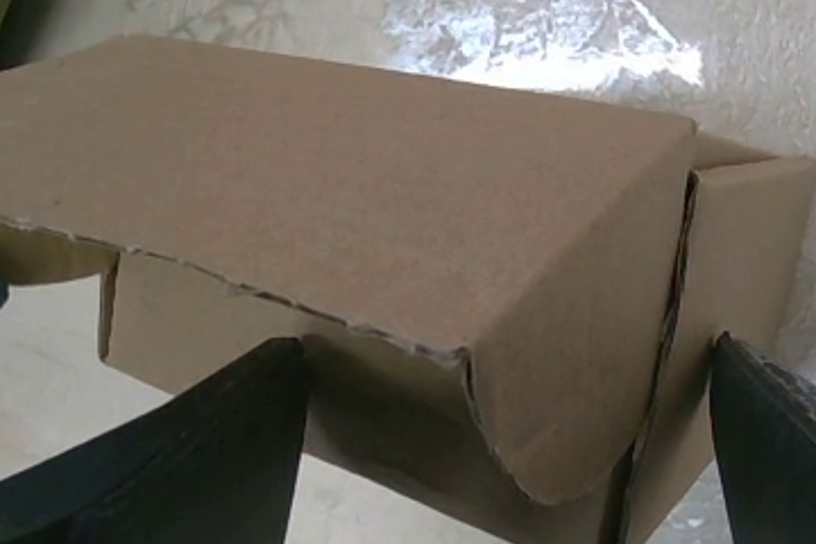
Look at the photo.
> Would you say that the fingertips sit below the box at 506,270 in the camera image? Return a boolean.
true
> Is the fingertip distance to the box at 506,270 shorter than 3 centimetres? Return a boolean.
false
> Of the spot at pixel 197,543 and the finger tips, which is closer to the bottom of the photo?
the spot at pixel 197,543
